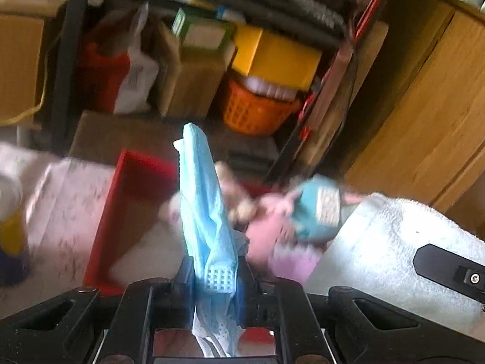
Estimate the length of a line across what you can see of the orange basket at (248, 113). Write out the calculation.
Physical size ≈ 18.6 cm
Edge pixels: (221, 100), (284, 120)
Size in pixels = √((284 − 221)² + (120 − 100)²) = 66 px
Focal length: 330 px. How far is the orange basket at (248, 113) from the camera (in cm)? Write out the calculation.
Distance from the camera = focal length × physical size / size in pixels = 330 × 18.6 / 66 = 93.0 cm
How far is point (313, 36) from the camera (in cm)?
61.5
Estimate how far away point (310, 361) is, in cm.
6.2
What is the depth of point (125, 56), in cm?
63.0
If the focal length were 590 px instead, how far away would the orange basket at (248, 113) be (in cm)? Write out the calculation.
Distance from the camera = focal length × physical size / size in pixels = 590 × 18.6 / 66 = 166.3 cm
